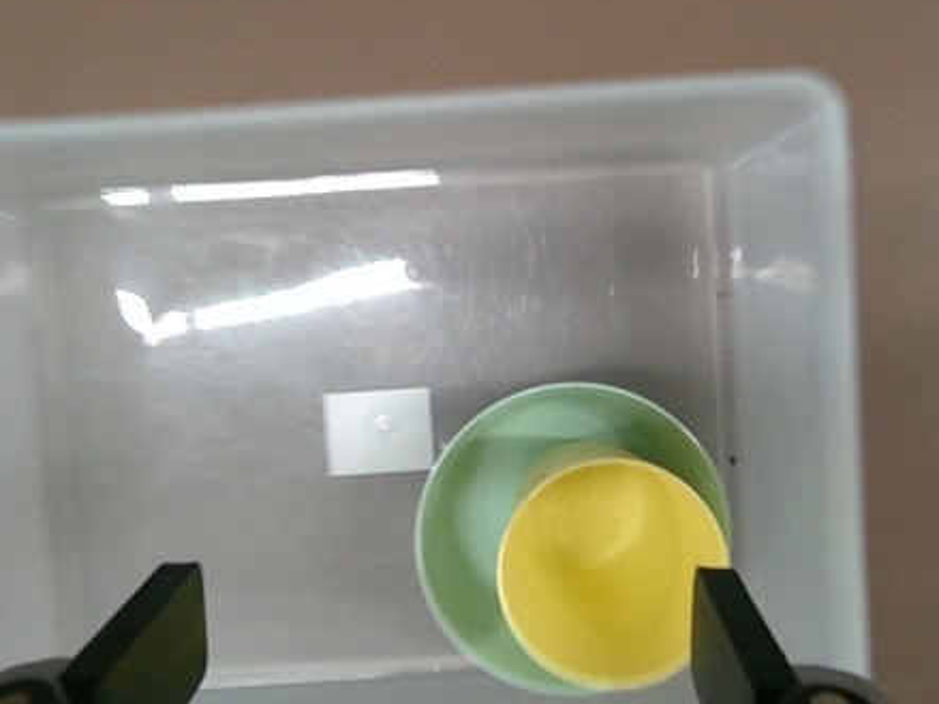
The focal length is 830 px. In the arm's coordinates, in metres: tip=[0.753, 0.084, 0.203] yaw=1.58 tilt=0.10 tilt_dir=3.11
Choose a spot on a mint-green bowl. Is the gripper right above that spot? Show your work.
Mint-green bowl: pixel (473, 488)
Where the gripper would land: (474, 464)
Offset right in the picture ≈ -0.001 m
Offset up in the picture ≈ -0.010 m
Picture right, in the arm's axes = (cos(yaw), sin(yaw)) = (cos(1.58), sin(1.58)) = (-0.009, 1.000)
Picture up, in the arm's axes = (-sin(yaw), cos(yaw)) = (-1.000, -0.009)
Move = offset right × picture right + offset up × picture up = -0.001 × (-0.009, 1.000) + (-0.010) × (-1.000, -0.009) = (0.010, -0.001) m
Goal = tip + move = (0.753, 0.084) + (0.010, -0.001) = (0.763, 0.083) m
Length of the move = √(0.010² + (-0.001)²) = 0.010 m
Lined up (within 0.02 m)? 0.010 < 0.02, so yes
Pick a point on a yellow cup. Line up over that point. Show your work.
Yellow cup: pixel (606, 542)
Where the gripper would land: (474, 464)
Offset right in the picture ≈ 0.050 m
Offset up in the picture ≈ -0.029 m
Picture right, in the arm's axes = (cos(yaw), sin(yaw)) = (cos(1.58), sin(1.58)) = (-0.009, 1.000)
Picture up, in the arm's axes = (-sin(yaw), cos(yaw)) = (-1.000, -0.009)
Move = offset right × picture right + offset up × picture up = 0.050 × (-0.009, 1.000) + (-0.029) × (-1.000, -0.009) = (0.029, 0.050) m
Goal = tip + move = (0.753, 0.084) + (0.029, 0.050) = (0.782, 0.134) m
Length of the move = √(0.029² + 0.050²) = 0.058 m
Lined up before moving (within 0.02 m)? 0.058 ≥ 0.02, so no
